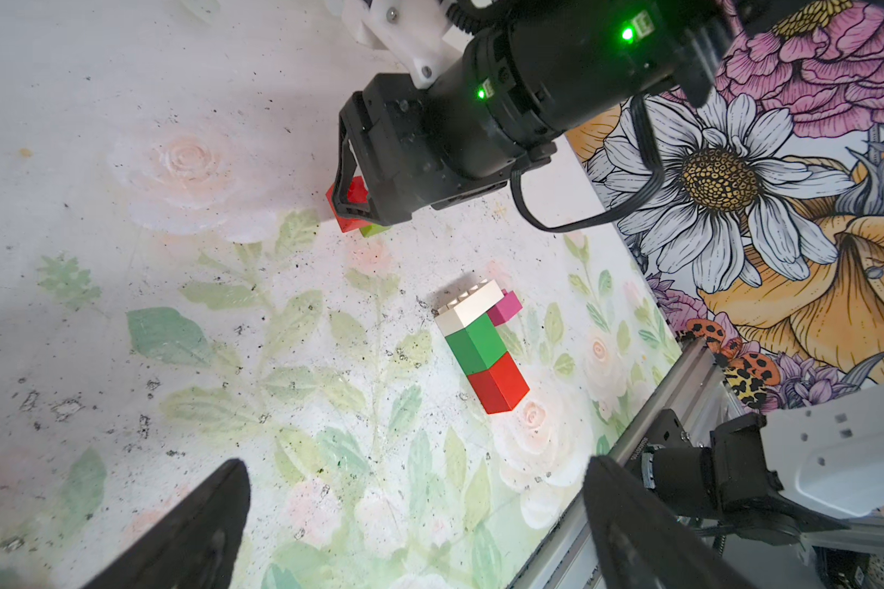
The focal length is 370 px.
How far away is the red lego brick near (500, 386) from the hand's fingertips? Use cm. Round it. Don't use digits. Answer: twenty-three centimetres
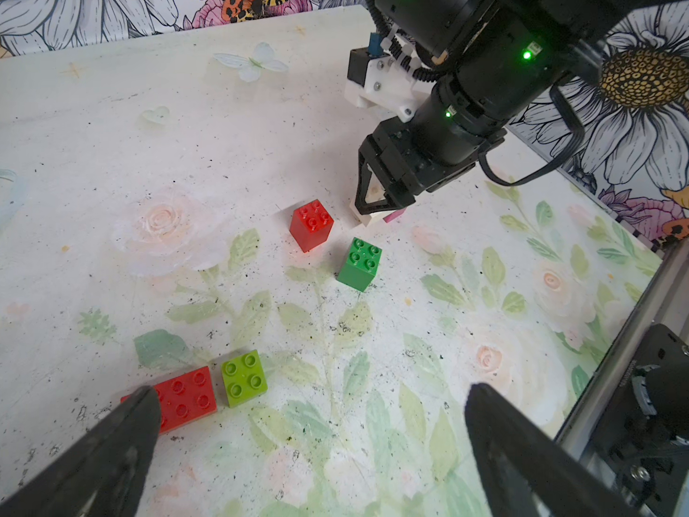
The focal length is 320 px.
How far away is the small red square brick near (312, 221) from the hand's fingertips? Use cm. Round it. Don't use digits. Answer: twenty-three centimetres
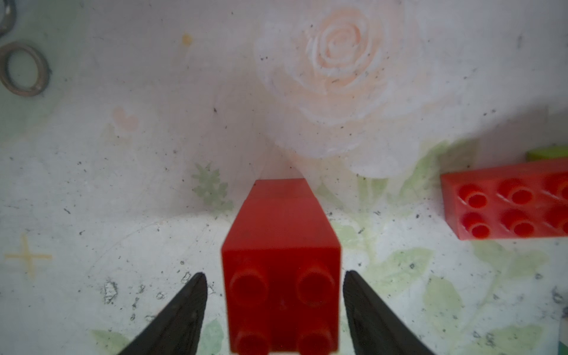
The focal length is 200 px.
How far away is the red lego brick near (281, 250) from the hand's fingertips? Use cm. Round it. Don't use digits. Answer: five centimetres
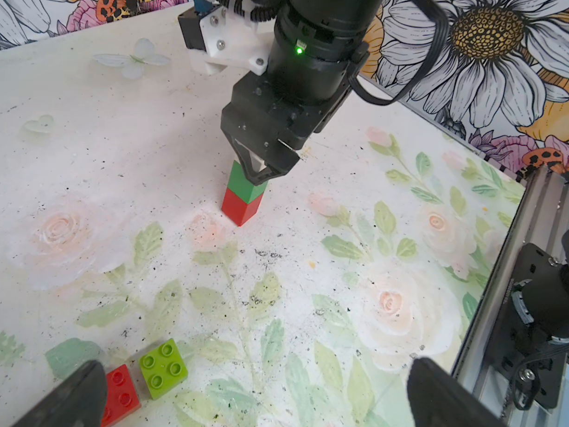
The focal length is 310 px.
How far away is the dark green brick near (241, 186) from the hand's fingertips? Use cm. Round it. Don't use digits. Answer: twenty-five centimetres
